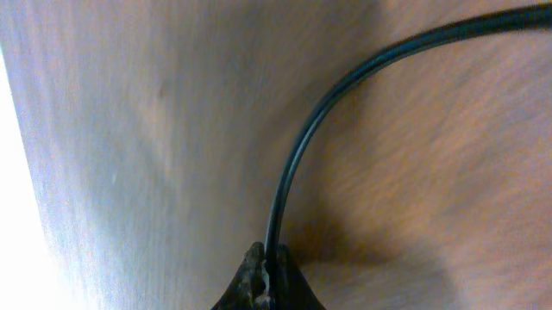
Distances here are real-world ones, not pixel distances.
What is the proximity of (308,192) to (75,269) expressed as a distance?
295 millimetres

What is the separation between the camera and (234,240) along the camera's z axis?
10.7 cm

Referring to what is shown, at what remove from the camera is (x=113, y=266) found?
20.1 centimetres

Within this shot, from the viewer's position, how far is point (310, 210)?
82 millimetres

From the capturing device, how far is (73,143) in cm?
18.5

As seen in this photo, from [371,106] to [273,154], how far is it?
0.106 ft

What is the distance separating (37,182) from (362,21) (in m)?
0.33

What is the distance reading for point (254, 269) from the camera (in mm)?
72

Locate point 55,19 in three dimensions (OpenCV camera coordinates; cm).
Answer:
(-12.0, -7.5, 15.3)

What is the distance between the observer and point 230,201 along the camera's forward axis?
10.2cm

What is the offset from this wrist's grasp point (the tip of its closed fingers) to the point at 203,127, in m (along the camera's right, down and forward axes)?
(-0.025, -0.045, 0.006)

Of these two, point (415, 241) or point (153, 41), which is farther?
point (153, 41)

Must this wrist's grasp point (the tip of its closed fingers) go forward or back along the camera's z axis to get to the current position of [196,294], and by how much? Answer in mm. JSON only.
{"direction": "forward", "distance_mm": 42}

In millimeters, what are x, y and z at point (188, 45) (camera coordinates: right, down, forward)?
(-29, -37, 95)

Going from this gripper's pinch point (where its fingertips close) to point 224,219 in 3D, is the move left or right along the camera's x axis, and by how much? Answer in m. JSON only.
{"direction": "left", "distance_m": 0.019}

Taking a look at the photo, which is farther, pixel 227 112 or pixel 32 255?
pixel 32 255

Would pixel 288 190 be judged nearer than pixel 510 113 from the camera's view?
No

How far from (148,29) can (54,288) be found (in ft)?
1.34

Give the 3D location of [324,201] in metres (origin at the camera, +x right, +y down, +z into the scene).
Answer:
(0.014, 0.013, 0.078)

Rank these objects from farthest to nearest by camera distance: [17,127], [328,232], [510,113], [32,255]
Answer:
[32,255] > [17,127] > [328,232] > [510,113]

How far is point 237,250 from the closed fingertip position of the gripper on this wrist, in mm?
18

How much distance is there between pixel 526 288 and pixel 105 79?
0.551 feet

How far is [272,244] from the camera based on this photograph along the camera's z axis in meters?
0.09

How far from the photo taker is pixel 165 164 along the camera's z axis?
0.403ft

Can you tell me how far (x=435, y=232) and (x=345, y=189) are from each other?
2.2cm

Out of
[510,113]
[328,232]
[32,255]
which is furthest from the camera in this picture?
[32,255]

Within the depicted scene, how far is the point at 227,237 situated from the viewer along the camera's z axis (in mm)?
109
